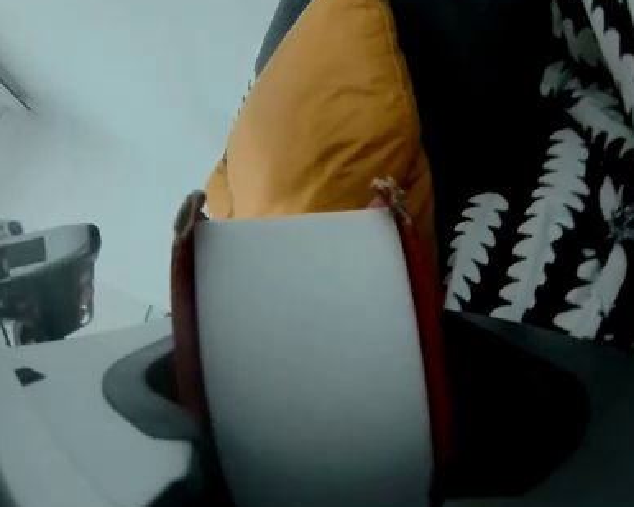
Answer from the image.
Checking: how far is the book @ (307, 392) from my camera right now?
76 millimeters
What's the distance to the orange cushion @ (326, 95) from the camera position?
165 millimeters
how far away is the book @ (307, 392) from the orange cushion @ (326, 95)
186 millimeters
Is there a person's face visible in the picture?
No, there is no face in view.
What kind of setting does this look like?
Indoors, with soft furnishings
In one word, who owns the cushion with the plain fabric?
Unknown; the photo can't show who owns it.
